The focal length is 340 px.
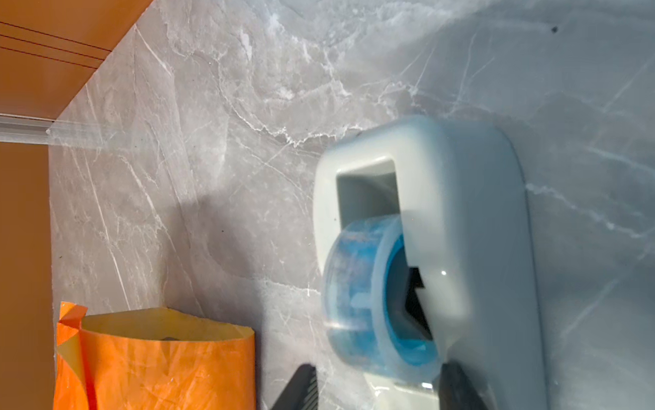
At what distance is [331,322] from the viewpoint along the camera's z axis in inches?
3.68

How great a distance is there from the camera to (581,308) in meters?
0.10

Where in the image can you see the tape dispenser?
(469,220)

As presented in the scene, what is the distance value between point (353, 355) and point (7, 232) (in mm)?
911

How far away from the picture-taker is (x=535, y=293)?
106 millimetres

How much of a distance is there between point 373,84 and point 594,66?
3.54 inches

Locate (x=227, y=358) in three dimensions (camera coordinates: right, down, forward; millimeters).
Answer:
(-56, 84, 214)

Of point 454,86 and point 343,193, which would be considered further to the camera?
point 454,86

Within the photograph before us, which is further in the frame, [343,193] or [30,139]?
[30,139]

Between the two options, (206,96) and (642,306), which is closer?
(642,306)

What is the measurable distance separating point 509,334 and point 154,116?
1.192ft

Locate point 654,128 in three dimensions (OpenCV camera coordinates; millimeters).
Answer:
(94, -20, 83)

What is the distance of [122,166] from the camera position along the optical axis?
435mm

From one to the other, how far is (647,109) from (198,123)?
285 mm

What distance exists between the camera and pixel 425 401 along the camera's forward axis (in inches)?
4.11

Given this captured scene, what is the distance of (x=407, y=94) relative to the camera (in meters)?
0.14

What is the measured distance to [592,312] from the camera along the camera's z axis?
9.6cm

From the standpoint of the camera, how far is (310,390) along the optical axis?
3.55 inches
